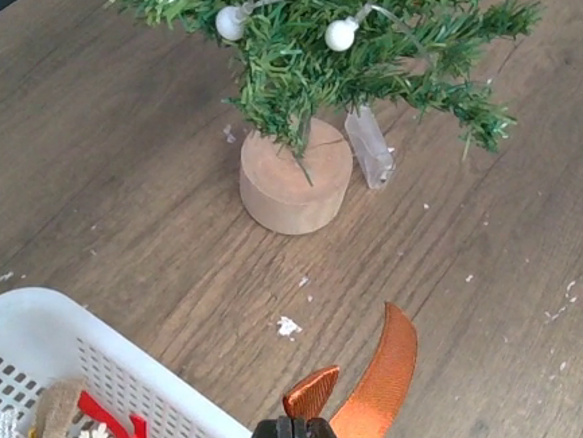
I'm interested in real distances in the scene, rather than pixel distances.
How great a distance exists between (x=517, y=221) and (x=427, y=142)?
0.117 metres

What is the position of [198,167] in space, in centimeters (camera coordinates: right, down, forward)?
(-8.7, -4.7, 49.8)

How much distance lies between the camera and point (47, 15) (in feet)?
1.883

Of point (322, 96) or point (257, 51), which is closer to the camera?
point (257, 51)

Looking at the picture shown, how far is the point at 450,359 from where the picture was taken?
1.412 ft

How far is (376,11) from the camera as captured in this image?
0.288 m

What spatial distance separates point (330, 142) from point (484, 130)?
17.6 centimetres

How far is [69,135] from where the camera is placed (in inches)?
19.77

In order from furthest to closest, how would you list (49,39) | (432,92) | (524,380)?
(49,39)
(524,380)
(432,92)

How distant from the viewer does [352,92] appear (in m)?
0.329

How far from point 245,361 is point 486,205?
10.76 inches

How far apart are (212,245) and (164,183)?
7.7 centimetres

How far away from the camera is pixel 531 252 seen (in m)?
0.487

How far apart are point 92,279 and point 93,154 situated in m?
0.126

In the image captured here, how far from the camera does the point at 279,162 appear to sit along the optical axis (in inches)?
17.43

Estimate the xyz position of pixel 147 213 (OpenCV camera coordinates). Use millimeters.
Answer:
(-128, -4, 470)

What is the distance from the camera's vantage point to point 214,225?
18.52 inches

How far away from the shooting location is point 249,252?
1.512ft

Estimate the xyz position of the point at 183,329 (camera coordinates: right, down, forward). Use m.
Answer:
(-0.087, 0.090, 0.422)

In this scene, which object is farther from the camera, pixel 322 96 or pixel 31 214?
pixel 31 214

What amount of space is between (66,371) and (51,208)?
164 millimetres

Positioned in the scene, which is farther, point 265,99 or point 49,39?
point 49,39

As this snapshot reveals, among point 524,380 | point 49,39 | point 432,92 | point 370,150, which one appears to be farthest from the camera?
point 49,39
